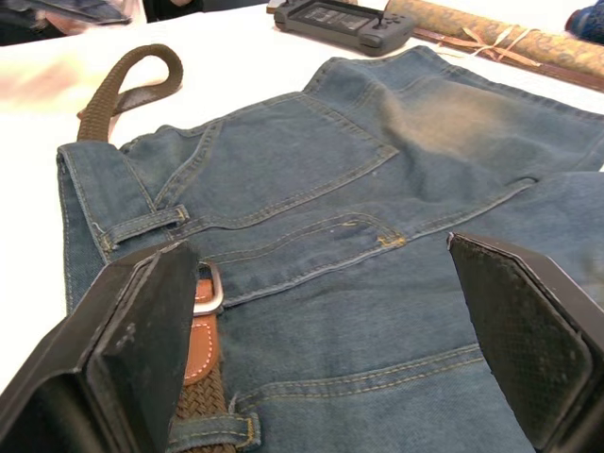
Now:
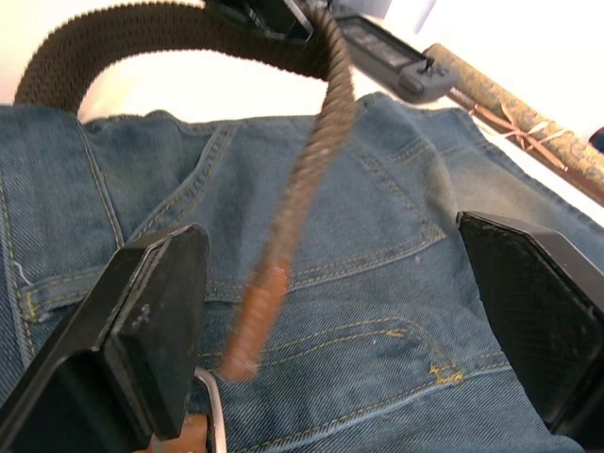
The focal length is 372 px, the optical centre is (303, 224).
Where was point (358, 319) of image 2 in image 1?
[318, 220]
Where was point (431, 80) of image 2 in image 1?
[388, 31]
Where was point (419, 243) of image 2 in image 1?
[376, 162]
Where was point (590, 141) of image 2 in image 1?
[566, 28]
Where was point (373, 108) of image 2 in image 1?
[330, 72]
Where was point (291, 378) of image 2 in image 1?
[270, 260]
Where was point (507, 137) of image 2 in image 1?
[476, 55]
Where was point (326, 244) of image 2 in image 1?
[296, 181]
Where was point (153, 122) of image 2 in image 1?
[159, 134]
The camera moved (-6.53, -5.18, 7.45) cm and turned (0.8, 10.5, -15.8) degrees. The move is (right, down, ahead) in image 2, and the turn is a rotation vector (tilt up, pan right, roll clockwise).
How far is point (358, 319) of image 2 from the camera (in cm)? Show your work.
Same point in image 1: (318, 220)
Lens distortion: small
Without the rotation = (318, 220) rotated by (-0.8, -10.5, 15.8) degrees = (250, 220)
Disparity in x = 250 − 358 = -108 px
Pixels from centre = 250 − 303 = -53 px
Depth = (focal length × move right − pixels from centre × move ahead) ÷ disparity = (372 × (-6.53) − (-53) × 7.45) ÷ (-108) = (-2429.16 − (-394.85)) ÷ (-108) = -2034.31 ÷ (-108) = 18.8 cm
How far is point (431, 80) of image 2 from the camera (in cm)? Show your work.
Same point in image 1: (388, 31)
Lens distortion: small
Without the rotation = (388, 31) rotated by (-0.8, -10.5, 15.8) degrees = (365, 64)
Disparity in x = 365 − 431 = -66 px
Pixels from centre = 365 − 303 = 62 px
Depth = (focal length × move right − pixels from centre × move ahead) ÷ disparity = (372 × (-6.53) − 62 × 7.45) ÷ (-66) = (-2429.16 − 461.9) ÷ (-66) = -2891.06 ÷ (-66) = 43.8 cm
